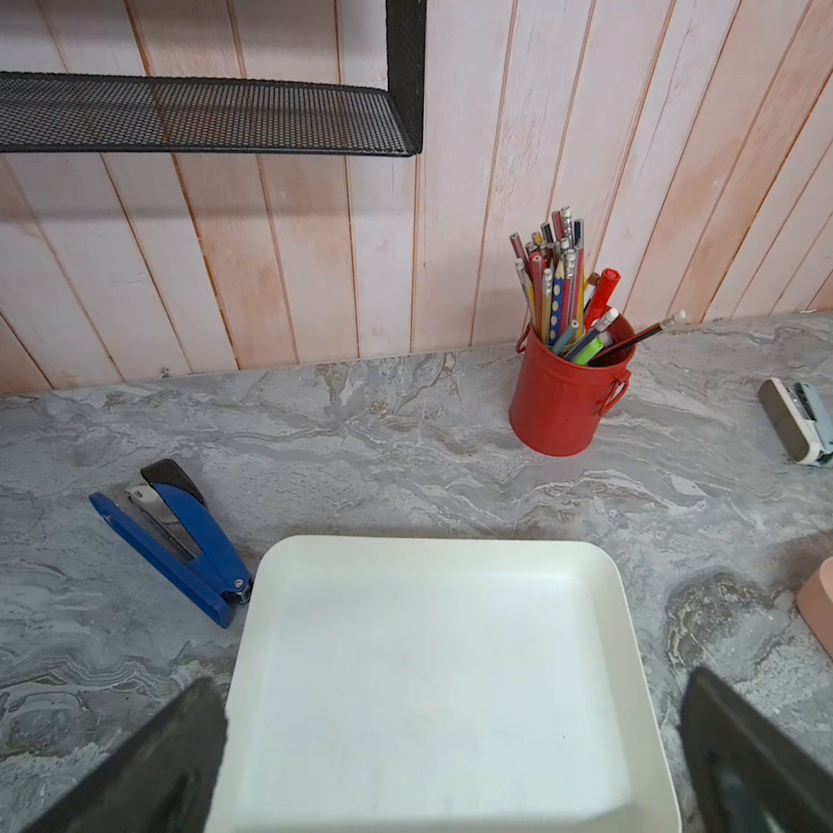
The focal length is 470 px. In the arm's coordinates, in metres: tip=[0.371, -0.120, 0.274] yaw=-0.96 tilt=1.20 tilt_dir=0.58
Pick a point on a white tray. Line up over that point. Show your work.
White tray: pixel (438, 698)
Going straight down, the gripper lands at: (420, 812)
Gap right in the image ≈ 0.009 m
Gap up in the image ≈ 0.058 m
Image right, in the arm's axes = (cos(yaw), sin(yaw)) = (cos(-0.96), sin(-0.96)) = (0.574, -0.819)
Image up, in the arm's axes = (-sin(yaw), cos(yaw)) = (0.819, 0.574)
Move = gap right × image right + gap up × image up = 0.009 × (0.574, -0.819) + 0.058 × (0.819, 0.574) = (0.053, 0.026) m
New position = tip + move = (0.371, -0.120) + (0.053, 0.026) = (0.424, -0.094) m
Distance to move = √(0.053² + 0.026²) = 0.059 m
Lined up already (within 0.02 m)? 0.059 ≥ 0.02, so no
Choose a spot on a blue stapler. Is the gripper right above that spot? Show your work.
Blue stapler: pixel (207, 570)
Going straight down, the gripper lands at: (420, 812)
Gap right in the image ≈ -0.162 m
Gap up in the image ≈ 0.127 m
Image right, in the arm's axes = (cos(yaw), sin(yaw)) = (cos(-0.96), sin(-0.96)) = (0.574, -0.819)
Image up, in the arm's axes = (-sin(yaw), cos(yaw)) = (0.819, 0.574)
Move = gap right × image right + gap up × image up = -0.162 × (0.574, -0.819) + 0.127 × (0.819, 0.574) = (0.011, 0.206) m
New position = tip + move = (0.371, -0.120) + (0.011, 0.206) = (0.382, 0.086) m
Distance to move = √(0.011² + 0.206²) = 0.206 m
Lined up (within 0.02 m)? 0.206 ≥ 0.02, so no
